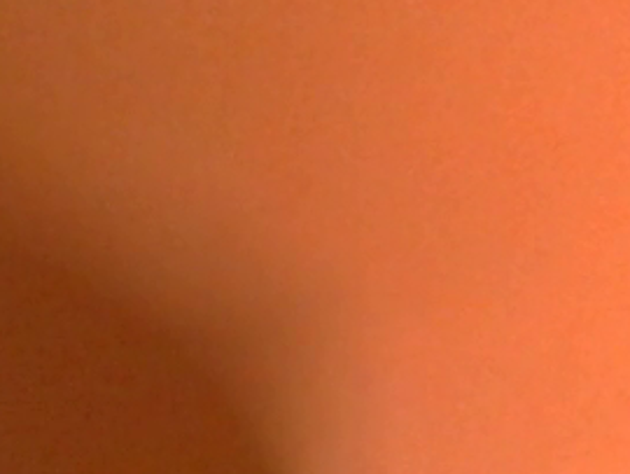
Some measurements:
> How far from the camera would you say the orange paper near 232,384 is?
Approximately 3.3 inches
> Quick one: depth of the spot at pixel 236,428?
Approximately 3.3 inches
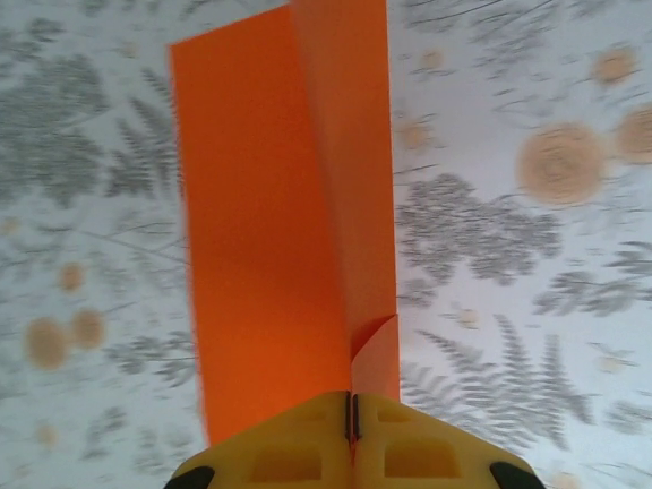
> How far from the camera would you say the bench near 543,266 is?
Approximately 8.8 inches
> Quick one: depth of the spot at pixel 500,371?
Approximately 9.1 inches
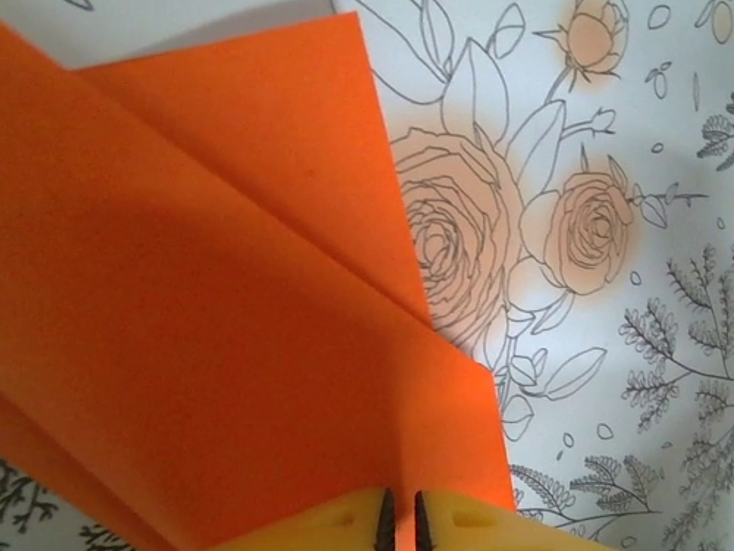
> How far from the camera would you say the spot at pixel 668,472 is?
Approximately 5.9 inches
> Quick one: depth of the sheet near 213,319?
Approximately 2.8 inches
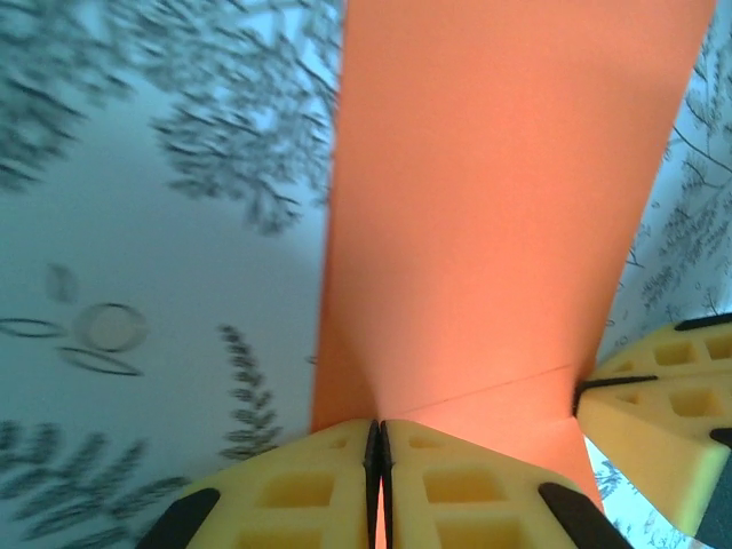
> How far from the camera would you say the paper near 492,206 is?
Approximately 3.7 inches
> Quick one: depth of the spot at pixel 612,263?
Approximately 5.1 inches
